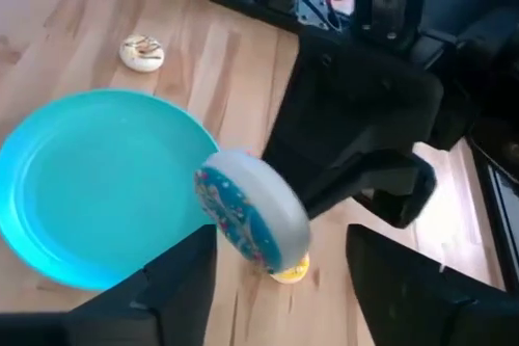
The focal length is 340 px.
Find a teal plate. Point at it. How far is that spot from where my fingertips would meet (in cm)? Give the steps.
Where the fingertips would meet: at (289, 245), depth ≈ 10.9 cm
Teal plate: at (96, 207), depth ≈ 30.6 cm
Ahead = object depth - fingertip depth = 30.6 - 10.9 = 19.7 cm
Right of the fingertips ≈ -15.7 cm
Down from the fingertips ≈ -0.1 cm
Distance = sqrt(ahead^2 + right^2 + down^2) = sqrt(19.7^2 + (-15.7)^2 + (-0.1)^2) = 25.2 cm
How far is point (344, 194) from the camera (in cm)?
13.7
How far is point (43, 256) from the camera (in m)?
0.266
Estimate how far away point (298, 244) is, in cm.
11.5
